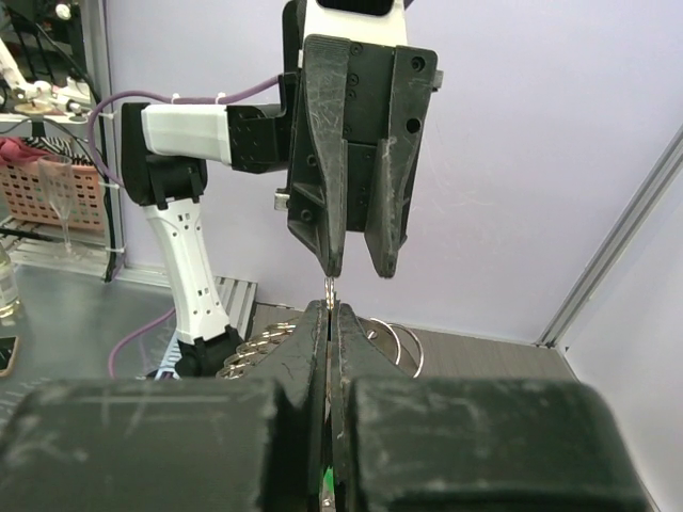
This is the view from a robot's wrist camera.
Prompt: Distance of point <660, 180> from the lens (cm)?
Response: The depth is 78.2 cm.

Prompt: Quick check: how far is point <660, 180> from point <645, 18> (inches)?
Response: Approximately 11.4 in.

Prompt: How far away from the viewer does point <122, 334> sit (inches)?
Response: 29.3 in or so.

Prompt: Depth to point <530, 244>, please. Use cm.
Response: 88.5 cm or so.

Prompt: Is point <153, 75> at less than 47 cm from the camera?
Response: nope

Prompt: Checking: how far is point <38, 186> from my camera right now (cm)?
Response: Roughly 85.1 cm from the viewpoint.

